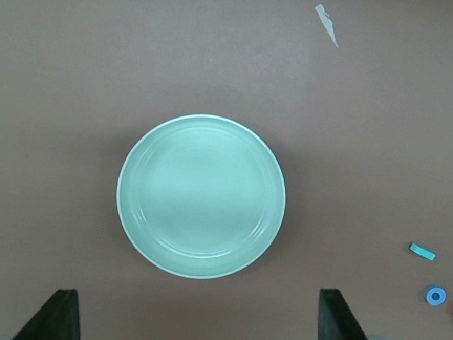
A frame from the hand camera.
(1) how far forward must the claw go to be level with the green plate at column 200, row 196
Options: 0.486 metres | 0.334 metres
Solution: 0.334 metres
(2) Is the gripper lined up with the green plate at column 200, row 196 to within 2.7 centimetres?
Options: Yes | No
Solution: No
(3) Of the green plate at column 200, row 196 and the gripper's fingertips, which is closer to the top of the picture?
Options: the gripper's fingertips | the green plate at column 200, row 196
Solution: the green plate at column 200, row 196
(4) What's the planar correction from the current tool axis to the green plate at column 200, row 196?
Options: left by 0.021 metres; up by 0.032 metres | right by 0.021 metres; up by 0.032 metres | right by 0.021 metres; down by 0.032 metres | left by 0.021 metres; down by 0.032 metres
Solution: left by 0.021 metres; down by 0.032 metres
